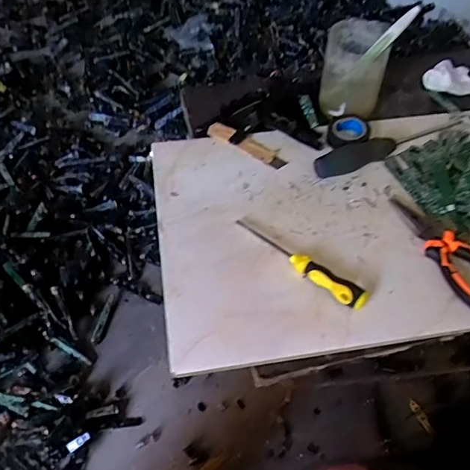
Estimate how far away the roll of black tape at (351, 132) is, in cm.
63.5
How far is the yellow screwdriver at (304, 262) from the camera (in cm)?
53.0
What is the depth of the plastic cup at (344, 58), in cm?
64.1
